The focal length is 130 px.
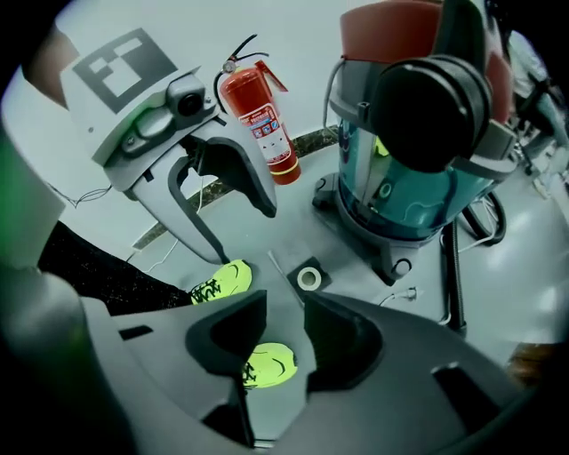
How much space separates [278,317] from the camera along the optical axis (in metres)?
0.335

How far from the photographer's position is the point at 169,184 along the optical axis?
0.078m

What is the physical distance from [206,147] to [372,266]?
0.408m

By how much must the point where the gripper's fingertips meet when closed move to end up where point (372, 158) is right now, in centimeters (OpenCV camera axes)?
(12.5, -14.3, 4.4)

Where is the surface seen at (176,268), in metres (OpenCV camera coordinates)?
(-0.542, 0.220, 0.545)

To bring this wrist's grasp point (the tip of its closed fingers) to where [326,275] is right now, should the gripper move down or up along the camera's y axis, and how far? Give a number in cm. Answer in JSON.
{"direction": "down", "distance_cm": 8.6}

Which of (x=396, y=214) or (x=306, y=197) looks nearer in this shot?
(x=396, y=214)

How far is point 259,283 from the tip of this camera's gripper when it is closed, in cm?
32.8

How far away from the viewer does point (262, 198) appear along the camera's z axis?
5.00 inches

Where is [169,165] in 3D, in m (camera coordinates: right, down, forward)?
(-0.085, -0.044, 0.076)

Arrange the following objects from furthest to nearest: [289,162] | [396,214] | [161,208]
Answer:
[289,162] > [396,214] > [161,208]

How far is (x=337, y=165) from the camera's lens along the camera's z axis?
49.6 centimetres

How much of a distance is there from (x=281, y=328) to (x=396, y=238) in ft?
1.212

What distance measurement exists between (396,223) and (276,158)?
0.404m

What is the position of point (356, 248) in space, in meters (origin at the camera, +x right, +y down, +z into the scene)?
(0.202, 0.065, 0.344)

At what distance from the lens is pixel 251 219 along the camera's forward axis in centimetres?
52.4

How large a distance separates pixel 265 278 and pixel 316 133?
0.610m

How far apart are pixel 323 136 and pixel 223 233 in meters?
0.611

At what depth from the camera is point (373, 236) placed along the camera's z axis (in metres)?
0.272

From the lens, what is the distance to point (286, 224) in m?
0.458

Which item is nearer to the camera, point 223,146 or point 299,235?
point 223,146

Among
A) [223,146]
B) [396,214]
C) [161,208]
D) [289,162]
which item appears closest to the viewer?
[161,208]

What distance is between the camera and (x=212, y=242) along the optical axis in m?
0.098

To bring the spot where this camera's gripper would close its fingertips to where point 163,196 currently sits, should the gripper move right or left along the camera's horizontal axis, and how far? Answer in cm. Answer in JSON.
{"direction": "left", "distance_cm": 8.1}

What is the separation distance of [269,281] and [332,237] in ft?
0.756

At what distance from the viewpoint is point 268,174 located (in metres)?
0.130
